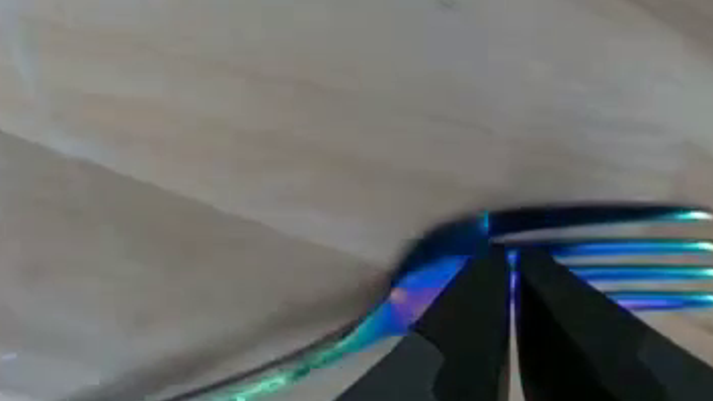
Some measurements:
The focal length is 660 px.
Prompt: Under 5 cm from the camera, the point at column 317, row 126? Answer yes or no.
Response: No.

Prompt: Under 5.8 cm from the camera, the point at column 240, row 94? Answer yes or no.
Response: No.

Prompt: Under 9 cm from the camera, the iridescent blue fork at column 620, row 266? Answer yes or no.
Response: No.

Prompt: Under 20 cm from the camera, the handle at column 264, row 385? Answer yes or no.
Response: Yes.

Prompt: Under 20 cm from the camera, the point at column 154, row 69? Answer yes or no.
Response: Yes.

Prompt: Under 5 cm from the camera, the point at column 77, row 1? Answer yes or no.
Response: No.

